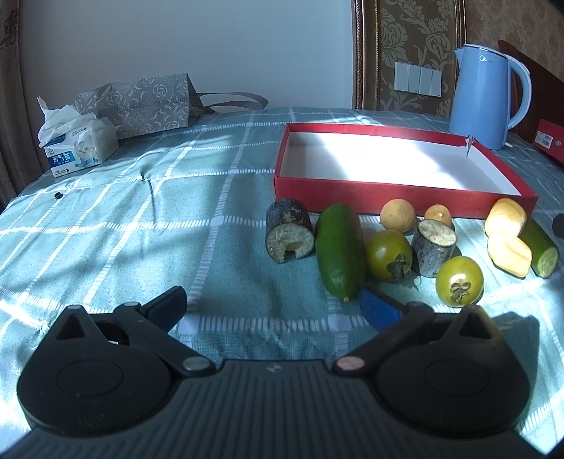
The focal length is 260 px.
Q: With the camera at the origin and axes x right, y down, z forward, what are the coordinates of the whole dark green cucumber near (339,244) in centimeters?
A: [4.0, 1.2, 15.8]
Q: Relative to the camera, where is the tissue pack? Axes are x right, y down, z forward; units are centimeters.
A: [-33.1, -13.9, 36.5]
